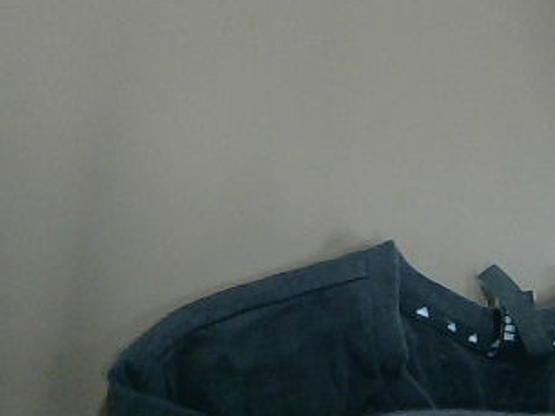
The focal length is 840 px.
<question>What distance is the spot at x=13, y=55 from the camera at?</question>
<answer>27.5 cm</answer>
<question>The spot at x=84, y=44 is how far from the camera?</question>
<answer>29.5 cm</answer>
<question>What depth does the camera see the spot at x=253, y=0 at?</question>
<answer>36.0 cm</answer>
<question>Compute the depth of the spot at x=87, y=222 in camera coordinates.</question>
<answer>27.5 cm</answer>
